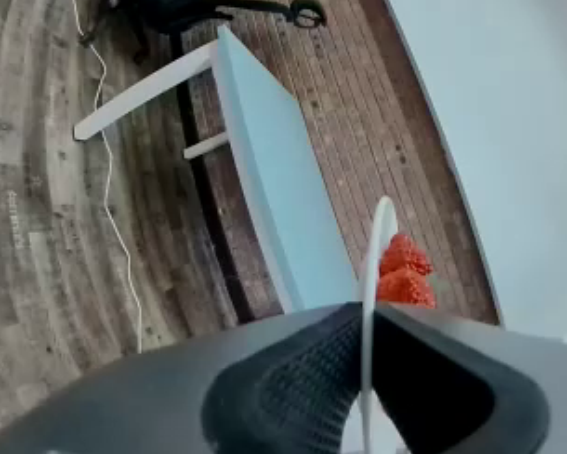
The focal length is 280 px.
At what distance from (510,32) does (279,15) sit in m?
1.34

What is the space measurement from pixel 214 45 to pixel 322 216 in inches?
30.78

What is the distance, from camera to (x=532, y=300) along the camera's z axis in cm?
107.1

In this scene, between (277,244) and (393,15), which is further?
(393,15)

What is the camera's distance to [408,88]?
124.4cm

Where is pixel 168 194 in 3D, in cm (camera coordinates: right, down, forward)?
(-59.8, -15.2, 147.1)

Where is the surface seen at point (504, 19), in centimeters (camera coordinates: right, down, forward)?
(110.2, -107.0, 88.8)

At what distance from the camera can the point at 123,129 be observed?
4.165 ft

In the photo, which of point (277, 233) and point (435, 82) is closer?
point (277, 233)

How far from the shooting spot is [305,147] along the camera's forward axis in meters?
1.31

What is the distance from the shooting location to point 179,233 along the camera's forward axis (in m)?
1.48

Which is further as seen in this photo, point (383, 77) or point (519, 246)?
point (383, 77)

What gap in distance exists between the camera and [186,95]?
1.65 metres

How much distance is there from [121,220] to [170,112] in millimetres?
738

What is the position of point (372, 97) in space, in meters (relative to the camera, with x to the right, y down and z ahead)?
(0.449, -0.681, 1.313)

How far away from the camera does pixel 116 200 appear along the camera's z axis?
3.883 feet

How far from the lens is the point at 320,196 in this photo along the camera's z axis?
4.205 ft

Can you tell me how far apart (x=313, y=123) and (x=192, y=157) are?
74.1 centimetres

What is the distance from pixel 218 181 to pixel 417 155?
111.0cm

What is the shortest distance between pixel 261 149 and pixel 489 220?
1103 mm

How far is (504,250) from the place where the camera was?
1091 mm
